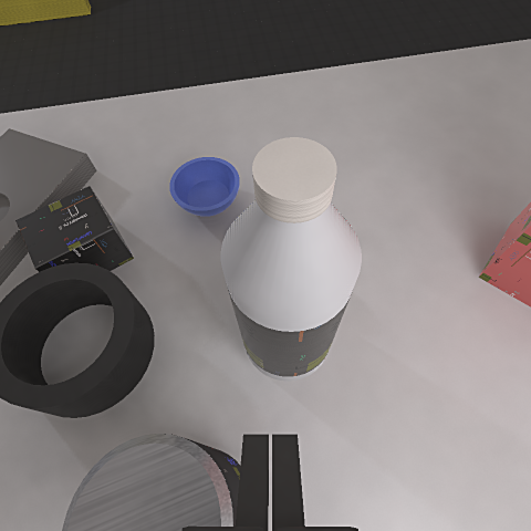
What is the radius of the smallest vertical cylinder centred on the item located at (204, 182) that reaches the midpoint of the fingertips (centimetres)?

About 23.8cm

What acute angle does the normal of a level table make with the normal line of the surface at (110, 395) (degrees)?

About 90 deg

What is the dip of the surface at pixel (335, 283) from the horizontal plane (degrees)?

About 61 deg

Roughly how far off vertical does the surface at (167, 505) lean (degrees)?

About 90 deg

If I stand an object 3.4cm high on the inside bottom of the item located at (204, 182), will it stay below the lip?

Nope

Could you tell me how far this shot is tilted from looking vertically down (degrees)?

About 29 deg

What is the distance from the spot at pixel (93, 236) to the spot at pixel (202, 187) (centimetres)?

About 11.8cm

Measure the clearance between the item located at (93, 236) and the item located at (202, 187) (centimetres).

About 5.6cm

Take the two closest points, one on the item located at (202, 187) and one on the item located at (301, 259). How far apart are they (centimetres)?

About 9.2cm

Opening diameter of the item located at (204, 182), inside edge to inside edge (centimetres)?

About 5.7cm

